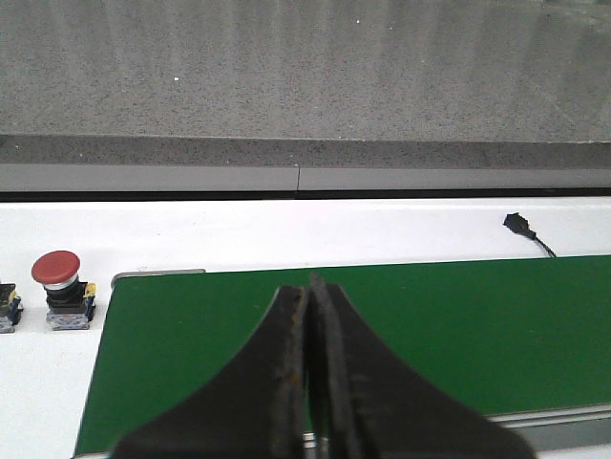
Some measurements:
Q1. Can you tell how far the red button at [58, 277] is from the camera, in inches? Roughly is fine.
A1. 16 inches

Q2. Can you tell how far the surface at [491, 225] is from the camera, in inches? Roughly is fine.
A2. 24 inches

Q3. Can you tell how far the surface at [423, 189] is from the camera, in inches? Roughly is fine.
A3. 25 inches

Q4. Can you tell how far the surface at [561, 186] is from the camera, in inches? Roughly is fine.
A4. 26 inches

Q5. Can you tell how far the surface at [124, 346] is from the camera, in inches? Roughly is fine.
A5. 14 inches

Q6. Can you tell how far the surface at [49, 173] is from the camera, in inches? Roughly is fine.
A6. 22 inches

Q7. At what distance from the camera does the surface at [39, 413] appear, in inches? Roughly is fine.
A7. 15 inches

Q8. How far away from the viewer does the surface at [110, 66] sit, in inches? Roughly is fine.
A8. 26 inches

